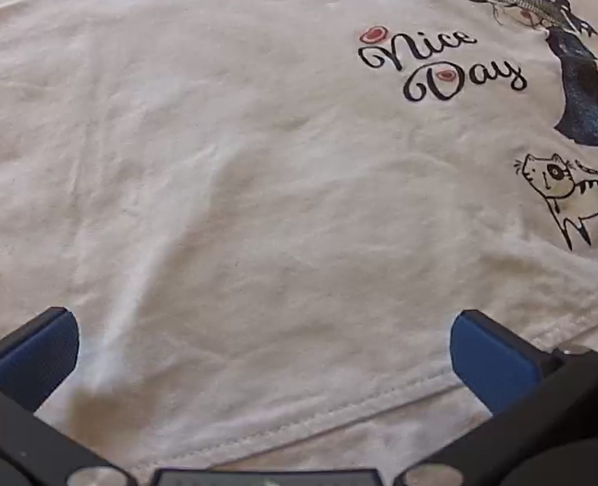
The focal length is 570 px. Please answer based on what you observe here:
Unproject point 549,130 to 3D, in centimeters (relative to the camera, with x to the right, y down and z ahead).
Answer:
(10.8, -4.6, 22.5)

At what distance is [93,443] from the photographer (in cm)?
14.1

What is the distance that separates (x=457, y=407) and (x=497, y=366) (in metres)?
0.044

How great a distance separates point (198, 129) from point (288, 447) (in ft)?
0.389

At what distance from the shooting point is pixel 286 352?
0.163 metres

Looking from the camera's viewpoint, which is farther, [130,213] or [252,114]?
[252,114]

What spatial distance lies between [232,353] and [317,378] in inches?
0.98

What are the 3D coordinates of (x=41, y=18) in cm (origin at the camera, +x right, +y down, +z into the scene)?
(-12.3, -10.5, 23.8)

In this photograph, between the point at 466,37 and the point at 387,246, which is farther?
the point at 466,37

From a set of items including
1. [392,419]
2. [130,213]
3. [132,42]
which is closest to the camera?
[392,419]

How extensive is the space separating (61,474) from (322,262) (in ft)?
0.412

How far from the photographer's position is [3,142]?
0.194 metres

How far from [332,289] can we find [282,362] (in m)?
0.028

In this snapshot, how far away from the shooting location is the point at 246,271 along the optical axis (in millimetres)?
176

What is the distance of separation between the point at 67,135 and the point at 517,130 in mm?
179

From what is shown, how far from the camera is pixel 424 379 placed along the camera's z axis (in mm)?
162

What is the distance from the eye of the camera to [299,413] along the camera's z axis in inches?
6.05

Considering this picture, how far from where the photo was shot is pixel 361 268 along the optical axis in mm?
181

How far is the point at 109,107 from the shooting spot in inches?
8.24

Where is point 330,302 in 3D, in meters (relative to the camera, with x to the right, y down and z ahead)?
(0.010, 0.018, 0.173)

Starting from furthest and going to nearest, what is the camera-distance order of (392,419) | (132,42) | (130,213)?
(132,42)
(130,213)
(392,419)

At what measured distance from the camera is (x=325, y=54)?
9.34 inches

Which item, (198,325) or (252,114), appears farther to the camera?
(252,114)
